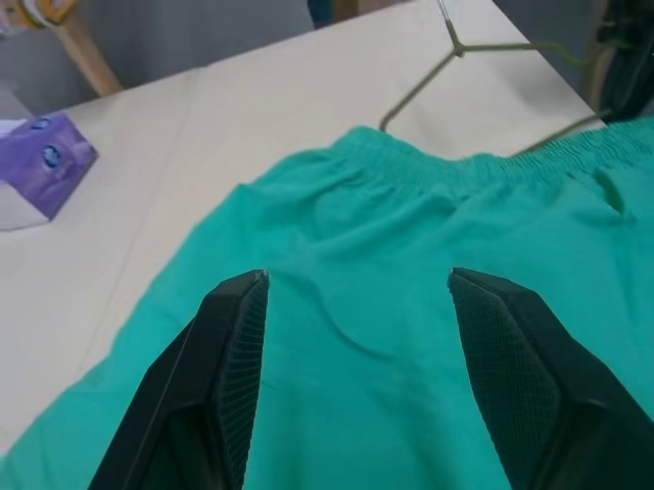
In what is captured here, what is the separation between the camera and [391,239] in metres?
0.237

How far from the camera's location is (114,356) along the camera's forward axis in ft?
0.799

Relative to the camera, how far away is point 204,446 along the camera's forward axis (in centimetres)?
6.2

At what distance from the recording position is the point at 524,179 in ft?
0.808

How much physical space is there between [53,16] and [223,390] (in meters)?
0.607

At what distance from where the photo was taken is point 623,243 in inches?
7.71

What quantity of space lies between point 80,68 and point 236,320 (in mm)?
741

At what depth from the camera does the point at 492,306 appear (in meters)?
0.082

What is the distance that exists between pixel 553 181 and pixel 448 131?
112mm

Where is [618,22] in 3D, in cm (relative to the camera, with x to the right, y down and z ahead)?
(19.9, -15.6, 27.8)

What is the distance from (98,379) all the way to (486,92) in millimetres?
370

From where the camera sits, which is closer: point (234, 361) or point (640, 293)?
point (234, 361)

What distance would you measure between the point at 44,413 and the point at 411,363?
21.0cm

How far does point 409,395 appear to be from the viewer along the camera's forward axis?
173mm

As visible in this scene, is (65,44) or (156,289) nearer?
(156,289)

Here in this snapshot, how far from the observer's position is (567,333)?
0.229 ft

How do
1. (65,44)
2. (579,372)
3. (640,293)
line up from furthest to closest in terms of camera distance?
(65,44) > (640,293) > (579,372)

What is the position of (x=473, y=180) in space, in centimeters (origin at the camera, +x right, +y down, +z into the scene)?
(8.9, -4.2, 25.3)

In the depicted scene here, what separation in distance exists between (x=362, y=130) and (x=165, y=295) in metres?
0.183

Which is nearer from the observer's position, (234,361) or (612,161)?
(234,361)

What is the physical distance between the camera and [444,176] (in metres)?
0.262

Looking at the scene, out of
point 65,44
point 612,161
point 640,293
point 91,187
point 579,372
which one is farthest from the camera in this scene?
point 65,44

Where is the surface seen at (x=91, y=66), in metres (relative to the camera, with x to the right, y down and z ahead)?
(-0.385, -0.290, 0.636)
